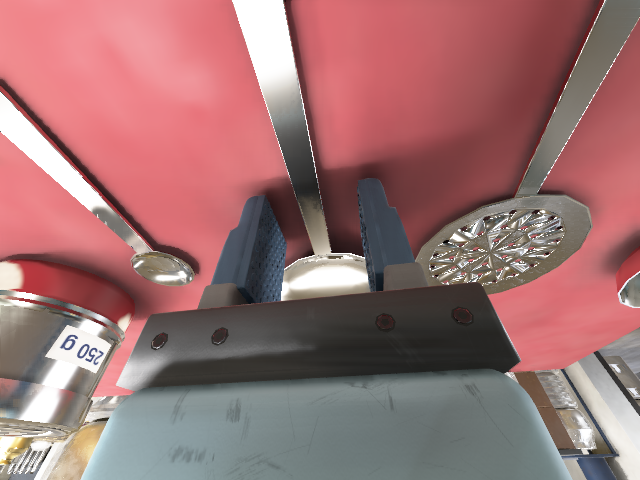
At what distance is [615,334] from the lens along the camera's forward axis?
26.8 centimetres

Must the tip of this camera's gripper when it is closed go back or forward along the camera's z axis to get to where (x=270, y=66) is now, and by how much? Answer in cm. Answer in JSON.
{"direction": "back", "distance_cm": 5.0}

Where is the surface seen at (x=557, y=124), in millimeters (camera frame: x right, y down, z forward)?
(93, -45, 98)

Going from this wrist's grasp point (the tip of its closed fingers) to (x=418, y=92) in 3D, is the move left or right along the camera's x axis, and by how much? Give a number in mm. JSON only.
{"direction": "right", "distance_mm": 38}

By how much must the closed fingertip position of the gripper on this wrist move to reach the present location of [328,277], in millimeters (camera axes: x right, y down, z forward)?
(7, 39, 48)

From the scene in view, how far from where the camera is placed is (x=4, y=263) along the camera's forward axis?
15.5cm

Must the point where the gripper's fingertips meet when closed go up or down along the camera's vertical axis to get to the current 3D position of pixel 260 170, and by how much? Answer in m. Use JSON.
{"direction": "up", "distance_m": 0.020}

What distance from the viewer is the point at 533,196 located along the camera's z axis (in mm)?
123

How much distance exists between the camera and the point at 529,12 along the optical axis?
0.252ft

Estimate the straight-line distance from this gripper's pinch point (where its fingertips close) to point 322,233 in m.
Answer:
0.010

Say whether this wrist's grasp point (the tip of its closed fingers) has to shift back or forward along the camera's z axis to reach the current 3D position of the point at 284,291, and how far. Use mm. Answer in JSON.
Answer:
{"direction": "forward", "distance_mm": 49}

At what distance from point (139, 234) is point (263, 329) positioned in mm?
118

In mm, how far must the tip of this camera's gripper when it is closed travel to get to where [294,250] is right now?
37

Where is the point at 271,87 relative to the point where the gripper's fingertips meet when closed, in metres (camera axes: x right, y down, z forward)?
(-0.015, -0.040, -0.046)

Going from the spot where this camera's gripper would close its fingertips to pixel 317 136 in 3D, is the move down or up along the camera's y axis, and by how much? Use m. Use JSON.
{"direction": "up", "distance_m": 0.031}

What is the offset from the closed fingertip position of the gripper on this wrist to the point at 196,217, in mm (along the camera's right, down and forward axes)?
(-67, 0, 6)

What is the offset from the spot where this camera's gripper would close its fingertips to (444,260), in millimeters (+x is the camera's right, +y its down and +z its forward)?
(84, 26, 34)

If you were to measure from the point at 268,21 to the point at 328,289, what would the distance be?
156 mm

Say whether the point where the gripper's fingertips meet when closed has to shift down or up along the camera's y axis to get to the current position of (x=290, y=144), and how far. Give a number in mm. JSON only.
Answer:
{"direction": "up", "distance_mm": 26}

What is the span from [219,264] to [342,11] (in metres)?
0.092
